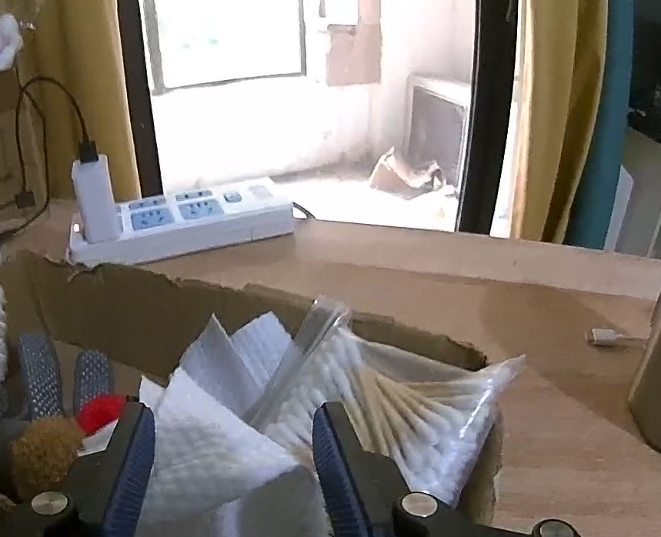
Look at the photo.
Between pixel column 253, row 447 and pixel column 41, row 271, the one that lies farther from the camera is pixel column 41, row 271.
The actual distance between the power strip seen at column 187, row 220 and pixel column 620, row 158 is close to 93.3 centimeters.
Along the camera's viewing axis, pixel column 620, row 158 is 87.5 centimeters out.
Measured from the camera, pixel column 382, row 130 sits behind the power strip seen at column 187, row 220 by 213.4 centimeters.
Between pixel column 146, row 330 and pixel column 219, row 176, the one closer to the camera is pixel column 146, row 330.
The estimated depth of pixel column 210, row 92 from the camera is 207.2 centimeters.
Pixel column 382, row 130 and pixel column 41, row 271 sit about 242.8 centimeters from each other.
